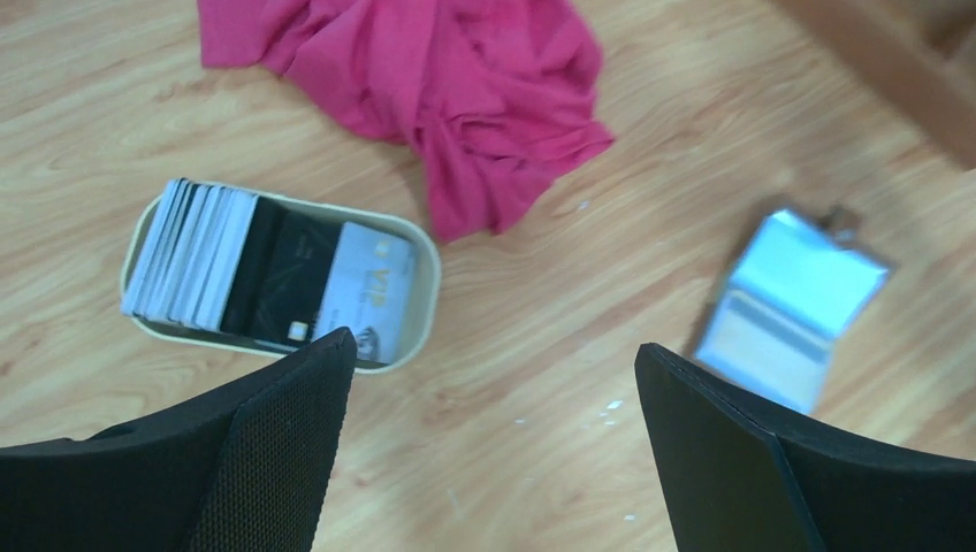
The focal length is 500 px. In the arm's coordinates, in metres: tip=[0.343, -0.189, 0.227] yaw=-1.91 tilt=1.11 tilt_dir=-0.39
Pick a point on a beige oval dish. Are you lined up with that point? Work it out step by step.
Beige oval dish: pixel (421, 304)
Where the gripper would land if it went straight down: (466, 374)
Error right in the image: about -0.032 m
Error up in the image: about 0.043 m
Image right, in the arm's axes = (cos(yaw), sin(yaw)) = (cos(-1.91), sin(-1.91)) = (-0.333, -0.943)
Image up, in the arm's axes = (-sin(yaw), cos(yaw)) = (0.943, -0.333)
Move = error right * image right + error up * image up = -0.032 * (-0.333, -0.943) + 0.043 * (0.943, -0.333) = (0.051, 0.016) m
Target = tip + move = (0.343, -0.189) + (0.051, 0.016) = (0.394, -0.173) m
Distance to move = sqrt(0.051^2 + 0.016^2) = 0.053 m
Lined up (within 0.02 m)? 0.053 >= 0.02, so no
